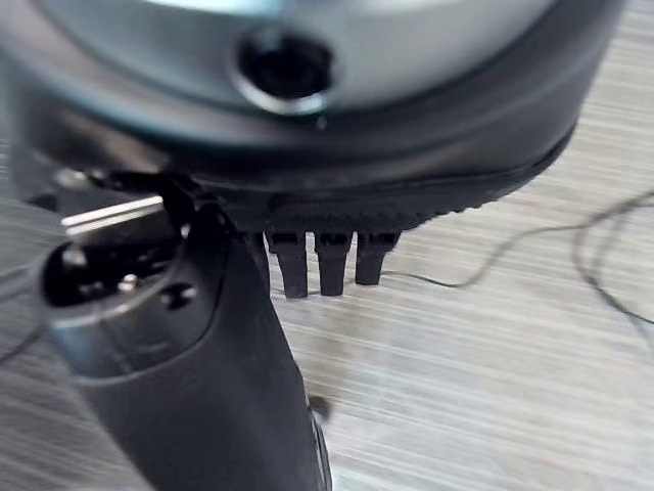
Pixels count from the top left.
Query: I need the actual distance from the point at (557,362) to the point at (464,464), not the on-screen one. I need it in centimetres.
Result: 28.0
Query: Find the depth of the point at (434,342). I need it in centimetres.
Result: 66.2
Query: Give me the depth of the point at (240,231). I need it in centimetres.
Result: 7.7
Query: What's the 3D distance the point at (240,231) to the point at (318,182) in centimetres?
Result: 3.0
